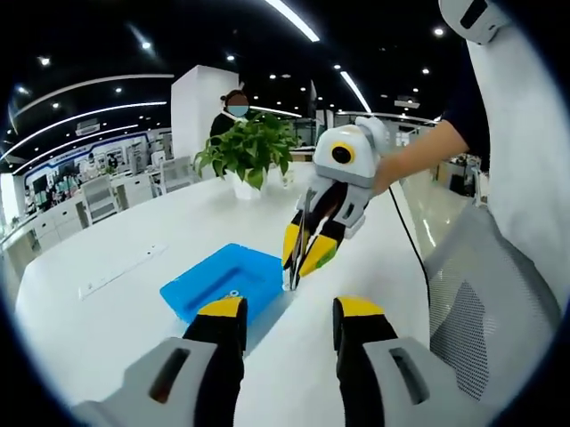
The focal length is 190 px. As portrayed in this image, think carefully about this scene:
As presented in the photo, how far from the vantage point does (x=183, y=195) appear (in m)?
0.863

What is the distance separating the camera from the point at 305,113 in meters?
4.877

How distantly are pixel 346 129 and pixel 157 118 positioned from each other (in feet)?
20.140

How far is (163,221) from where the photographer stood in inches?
21.95

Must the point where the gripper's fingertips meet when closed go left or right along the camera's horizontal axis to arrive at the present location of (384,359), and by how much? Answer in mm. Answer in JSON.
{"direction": "right", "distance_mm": 29}

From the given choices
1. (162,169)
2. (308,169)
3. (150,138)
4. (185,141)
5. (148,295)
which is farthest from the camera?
(150,138)

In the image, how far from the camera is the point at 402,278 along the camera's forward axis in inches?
11.27

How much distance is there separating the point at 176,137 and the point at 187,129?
0.434 m

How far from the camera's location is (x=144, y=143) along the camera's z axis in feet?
13.420

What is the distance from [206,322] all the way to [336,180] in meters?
0.210

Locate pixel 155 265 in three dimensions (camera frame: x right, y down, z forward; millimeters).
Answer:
(-297, 114, 331)

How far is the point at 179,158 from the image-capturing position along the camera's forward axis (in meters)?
2.219

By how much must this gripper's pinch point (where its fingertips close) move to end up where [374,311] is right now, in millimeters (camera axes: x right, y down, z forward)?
(40, -9, -37)

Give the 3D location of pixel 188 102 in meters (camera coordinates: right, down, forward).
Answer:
(-1.814, -2.015, 2.604)

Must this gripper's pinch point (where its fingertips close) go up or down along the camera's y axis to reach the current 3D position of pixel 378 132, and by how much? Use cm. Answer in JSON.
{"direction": "up", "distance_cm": 15.3}

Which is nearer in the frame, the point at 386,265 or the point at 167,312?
the point at 167,312

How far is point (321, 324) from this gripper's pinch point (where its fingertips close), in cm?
14.7

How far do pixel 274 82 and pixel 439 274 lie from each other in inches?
193.40

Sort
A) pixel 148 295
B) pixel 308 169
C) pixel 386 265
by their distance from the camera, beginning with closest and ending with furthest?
pixel 148 295 < pixel 386 265 < pixel 308 169

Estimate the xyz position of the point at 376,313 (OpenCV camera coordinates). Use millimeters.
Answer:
(43, 49, 77)

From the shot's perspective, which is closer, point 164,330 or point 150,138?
point 164,330

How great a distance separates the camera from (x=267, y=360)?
0.561 ft

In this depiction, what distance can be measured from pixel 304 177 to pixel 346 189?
0.905m

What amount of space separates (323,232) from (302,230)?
2.3cm

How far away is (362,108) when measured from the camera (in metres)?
4.710

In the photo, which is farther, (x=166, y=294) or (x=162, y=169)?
(x=162, y=169)

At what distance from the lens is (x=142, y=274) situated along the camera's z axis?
0.977ft
